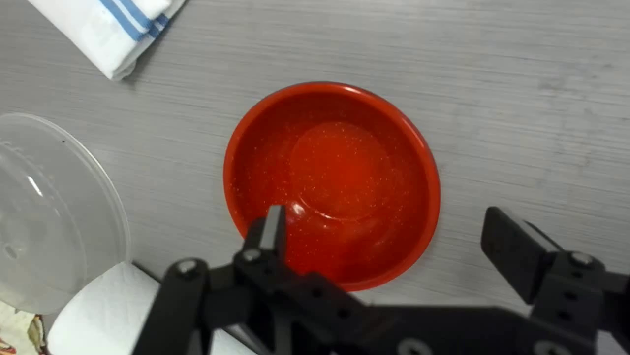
What is the depth value of the point at 551,274? (Unit: meters)
Answer:
0.102 m.
What's the distance from my viewpoint to the point at 349,42? (Unit: meters)
Answer:
0.282 m.
When you look at this photo, can you tell me which of the two, the point at 87,184 or the point at 449,25, is positioned farther away from the camera that took it?
Answer:
The point at 87,184.
Which is the more distant of the point at 565,183 and the point at 203,178?
Answer:
The point at 203,178.
